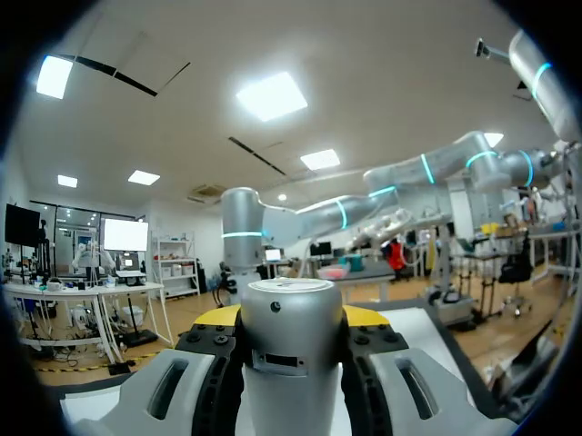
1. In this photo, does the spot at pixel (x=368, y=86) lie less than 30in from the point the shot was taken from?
no
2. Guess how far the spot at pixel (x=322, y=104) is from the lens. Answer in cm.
196.9cm
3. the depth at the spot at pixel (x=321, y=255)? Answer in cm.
495.1cm
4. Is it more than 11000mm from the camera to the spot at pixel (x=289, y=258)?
no
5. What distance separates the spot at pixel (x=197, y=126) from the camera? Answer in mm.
2020mm
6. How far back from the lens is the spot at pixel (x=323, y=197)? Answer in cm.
544.0cm
